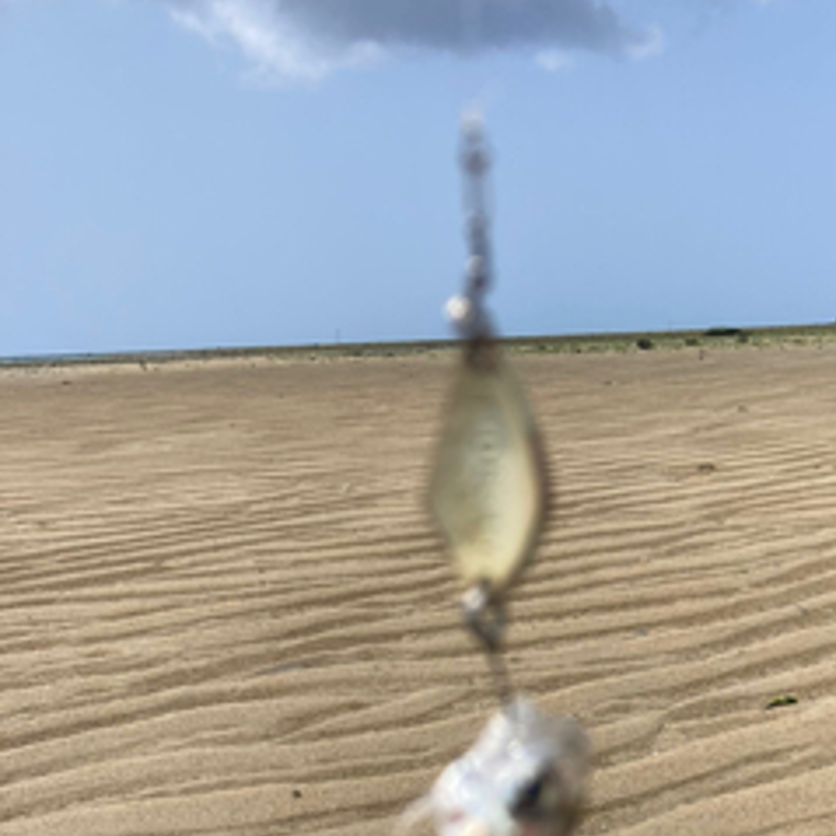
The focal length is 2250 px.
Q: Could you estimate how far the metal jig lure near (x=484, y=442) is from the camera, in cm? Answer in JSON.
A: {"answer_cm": 32.6}
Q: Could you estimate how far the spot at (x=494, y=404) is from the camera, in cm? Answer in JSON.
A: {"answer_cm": 32.4}
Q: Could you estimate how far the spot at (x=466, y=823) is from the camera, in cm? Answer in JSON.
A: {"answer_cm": 32.9}
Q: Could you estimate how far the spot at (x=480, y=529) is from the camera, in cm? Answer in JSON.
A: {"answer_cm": 32.8}
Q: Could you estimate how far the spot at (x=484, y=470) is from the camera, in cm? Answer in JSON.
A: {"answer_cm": 32.7}
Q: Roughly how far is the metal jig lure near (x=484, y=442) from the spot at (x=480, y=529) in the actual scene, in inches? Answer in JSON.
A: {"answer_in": 0.5}
